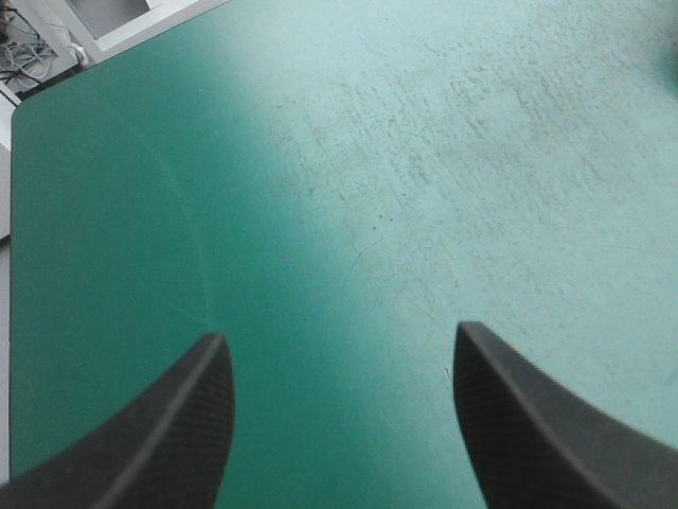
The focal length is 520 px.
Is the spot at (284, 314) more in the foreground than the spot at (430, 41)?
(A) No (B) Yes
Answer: B
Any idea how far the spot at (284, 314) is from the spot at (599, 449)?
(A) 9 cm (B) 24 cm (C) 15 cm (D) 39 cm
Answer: D
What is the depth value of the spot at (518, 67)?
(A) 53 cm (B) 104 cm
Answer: A
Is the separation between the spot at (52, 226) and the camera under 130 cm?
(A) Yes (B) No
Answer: A
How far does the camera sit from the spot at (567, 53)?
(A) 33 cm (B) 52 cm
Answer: B
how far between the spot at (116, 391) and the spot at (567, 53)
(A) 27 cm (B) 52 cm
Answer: B
